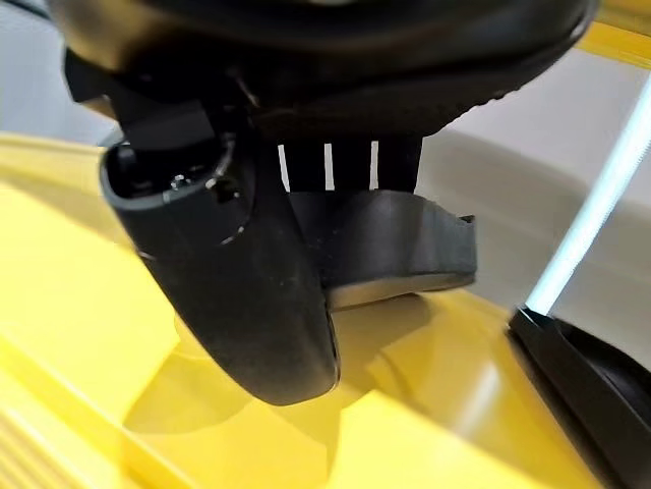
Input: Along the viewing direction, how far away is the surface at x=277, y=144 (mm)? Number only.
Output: 73
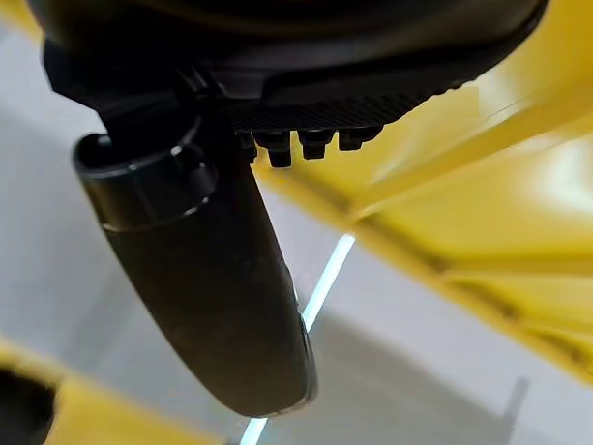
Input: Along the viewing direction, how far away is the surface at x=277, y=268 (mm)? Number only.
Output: 84
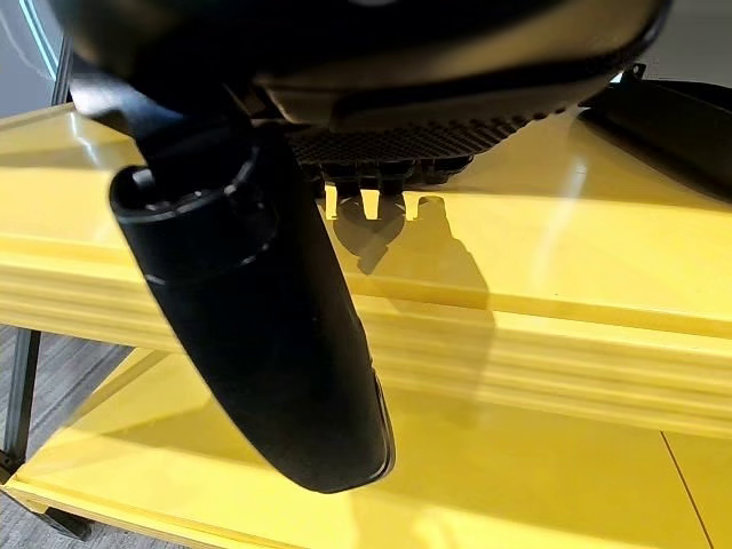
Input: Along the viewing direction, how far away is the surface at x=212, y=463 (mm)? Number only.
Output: 421
